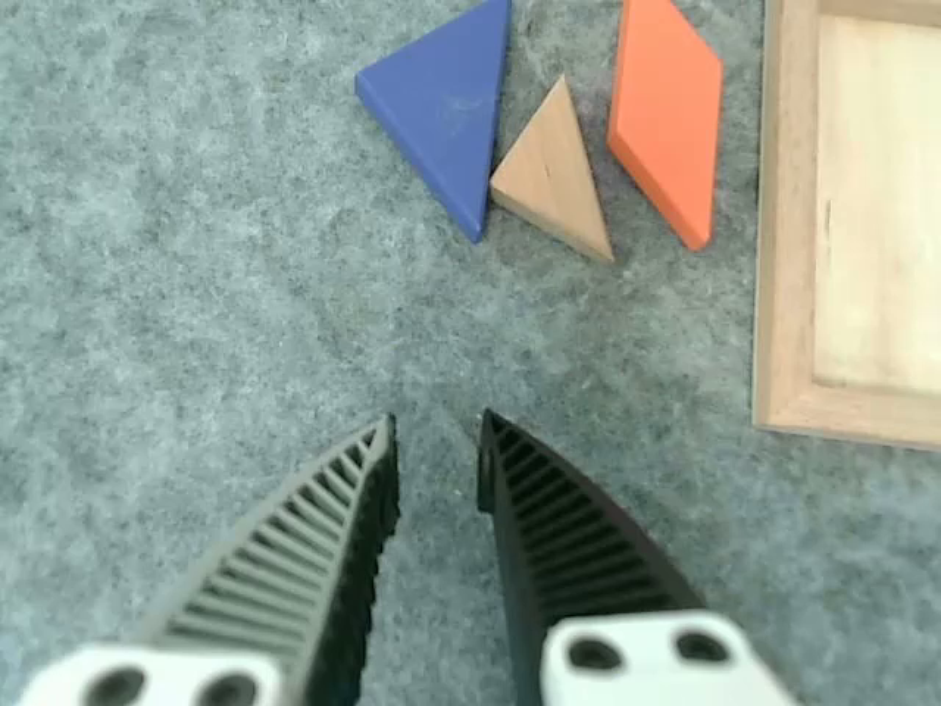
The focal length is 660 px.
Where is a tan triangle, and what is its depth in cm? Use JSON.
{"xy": [557, 183], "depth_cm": 15.5}
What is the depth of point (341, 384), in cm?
15.2
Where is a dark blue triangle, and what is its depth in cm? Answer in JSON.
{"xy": [443, 111], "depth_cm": 15.7}
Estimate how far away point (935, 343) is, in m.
0.156
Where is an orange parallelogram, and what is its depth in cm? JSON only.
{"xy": [665, 119], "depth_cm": 15.6}
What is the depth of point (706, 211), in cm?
15.5
